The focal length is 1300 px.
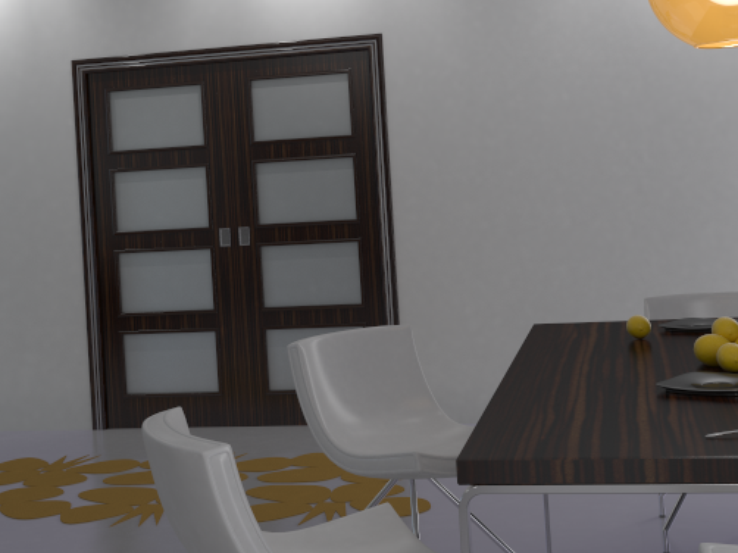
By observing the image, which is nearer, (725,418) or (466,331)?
(725,418)

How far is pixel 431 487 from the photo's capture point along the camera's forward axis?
5.52 m

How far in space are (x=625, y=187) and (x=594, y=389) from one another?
3.78m

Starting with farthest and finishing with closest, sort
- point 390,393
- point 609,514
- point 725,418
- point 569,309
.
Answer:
point 569,309
point 609,514
point 390,393
point 725,418

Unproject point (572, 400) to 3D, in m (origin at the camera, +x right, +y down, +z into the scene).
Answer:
(0.44, 0.27, 2.87)

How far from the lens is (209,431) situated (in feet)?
23.1

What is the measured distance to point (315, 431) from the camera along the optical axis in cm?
400

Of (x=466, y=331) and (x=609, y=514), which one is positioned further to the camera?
(x=466, y=331)

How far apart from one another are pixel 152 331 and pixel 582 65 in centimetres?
273

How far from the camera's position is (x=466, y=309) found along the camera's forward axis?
6834 millimetres

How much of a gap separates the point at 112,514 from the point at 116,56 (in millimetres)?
2804

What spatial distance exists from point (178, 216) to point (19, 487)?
6.03 ft

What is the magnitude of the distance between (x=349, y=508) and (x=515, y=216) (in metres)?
2.10

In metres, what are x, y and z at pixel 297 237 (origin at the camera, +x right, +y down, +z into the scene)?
(-0.38, -0.21, 7.00)

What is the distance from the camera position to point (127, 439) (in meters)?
6.96

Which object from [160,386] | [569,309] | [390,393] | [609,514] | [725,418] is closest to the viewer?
[725,418]

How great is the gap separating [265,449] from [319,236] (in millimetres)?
1191

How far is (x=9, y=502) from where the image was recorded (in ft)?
18.5

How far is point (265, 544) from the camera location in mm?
2524

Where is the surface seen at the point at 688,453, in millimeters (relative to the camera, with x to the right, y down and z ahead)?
(547, 301, 2292)

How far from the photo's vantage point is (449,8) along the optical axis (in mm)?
6723

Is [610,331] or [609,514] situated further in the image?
[609,514]

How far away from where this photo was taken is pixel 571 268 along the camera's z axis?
22.0 ft
